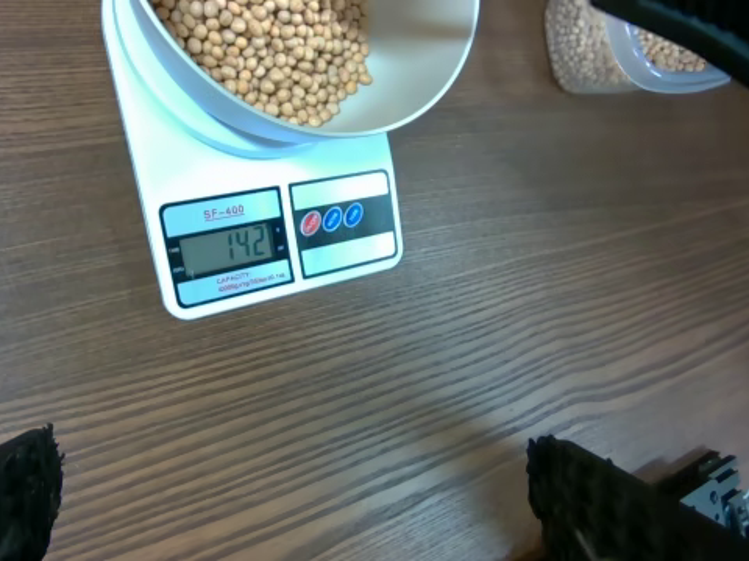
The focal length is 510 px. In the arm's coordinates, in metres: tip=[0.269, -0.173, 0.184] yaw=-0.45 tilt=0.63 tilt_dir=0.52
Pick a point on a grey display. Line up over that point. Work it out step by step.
Grey display: at (231, 248)
Spot straight below the gripper: (165, 359)
Gap right in the picture ≈ 0.030 m
Gap up in the picture ≈ 0.061 m
Picture right, in the arm's axes = (cos(yaw), sin(yaw)) = (cos(-0.45), sin(-0.45)) = (0.900, -0.435)
Picture up, in the arm's axes = (-sin(yaw), cos(yaw)) = (0.435, 0.900)
Move = gap right · picture right + gap up · picture up = 0.030 · (0.900, -0.435) + 0.061 · (0.435, 0.900) = (0.054, 0.042) m
Target = tip + move = (0.269, -0.173) + (0.054, 0.042) = (0.323, -0.131) m
Distance to move = √(0.054² + 0.042²) = 0.068 m
Already lined up (within 0.02 m)? 0.068 ≥ 0.02, so no
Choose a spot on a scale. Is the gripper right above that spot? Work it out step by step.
Scale: at (272, 212)
Spot straight below the gripper: (165, 359)
Gap right in the picture ≈ 0.052 m
Gap up in the picture ≈ 0.083 m
Picture right, in the arm's axes = (cos(yaw), sin(yaw)) = (cos(-0.45), sin(-0.45)) = (0.900, -0.435)
Picture up, in the arm's axes = (-sin(yaw), cos(yaw)) = (0.435, 0.900)
Move = gap right · picture right + gap up · picture up = 0.052 · (0.900, -0.435) + 0.083 · (0.435, 0.900) = (0.083, 0.052) m
Target = tip + move = (0.269, -0.173) + (0.083, 0.052) = (0.352, -0.121) m
Distance to move = √(0.083² + 0.052²) = 0.098 m
Lined up (within 0.02 m)? 0.098 ≥ 0.02, so no
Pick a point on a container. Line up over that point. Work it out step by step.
Container: at (603, 64)
Spot straight below the gripper: (165, 359)
Gap right in the picture ≈ 0.291 m
Gap up in the picture ≈ 0.207 m
Picture right, in the arm's axes = (cos(yaw), sin(yaw)) = (cos(-0.45), sin(-0.45)) = (0.900, -0.435)
Picture up, in the arm's axes = (-sin(yaw), cos(yaw)) = (0.435, 0.900)
Move = gap right · picture right + gap up · picture up = 0.291 · (0.900, -0.435) + 0.207 · (0.435, 0.900) = (0.352, 0.060) m
Target = tip + move = (0.269, -0.173) + (0.352, 0.060) = (0.621, -0.113) m
Distance to move = √(0.352² + 0.060²) = 0.357 m
Already lined up (within 0.02 m)? 0.357 ≥ 0.02, so no
